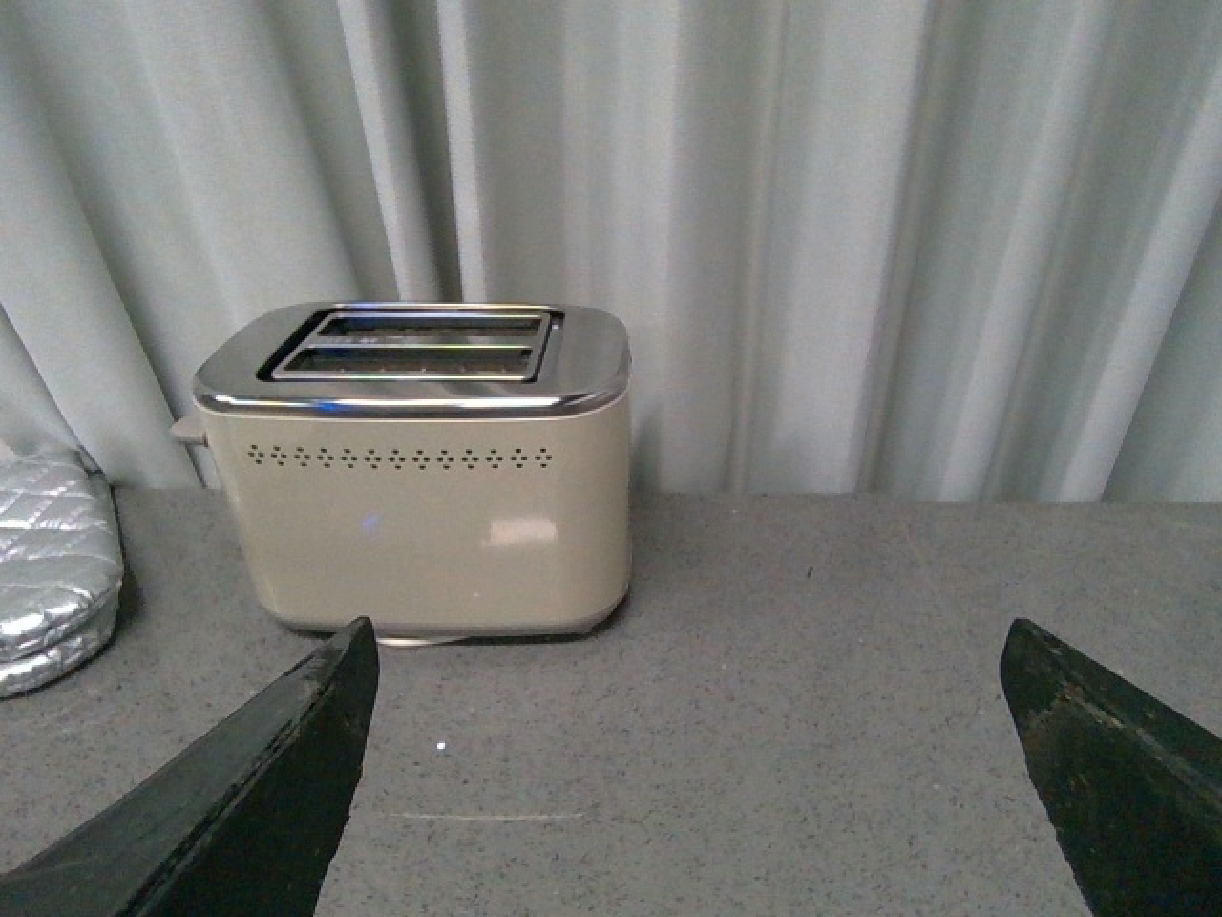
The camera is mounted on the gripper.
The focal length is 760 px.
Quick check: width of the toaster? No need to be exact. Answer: 9 inches.
